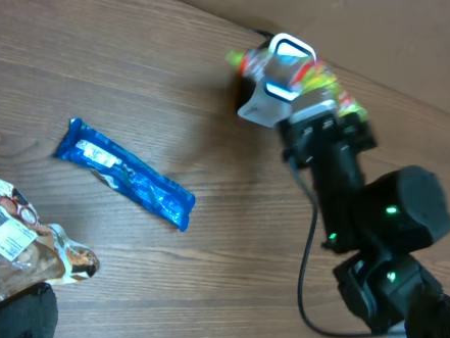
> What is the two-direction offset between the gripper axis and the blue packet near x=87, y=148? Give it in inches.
6.6 inches to the left and 2.5 inches down
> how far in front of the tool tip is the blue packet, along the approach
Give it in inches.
12.0 inches
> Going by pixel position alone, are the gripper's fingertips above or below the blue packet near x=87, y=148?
below
